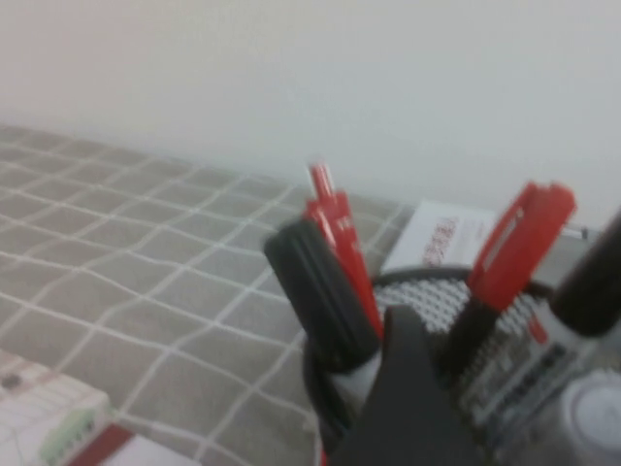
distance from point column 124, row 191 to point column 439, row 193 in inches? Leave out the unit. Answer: 9.3
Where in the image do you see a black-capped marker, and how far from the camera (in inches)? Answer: column 320, row 292, 5.6 in
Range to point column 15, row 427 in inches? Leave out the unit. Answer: 8.4
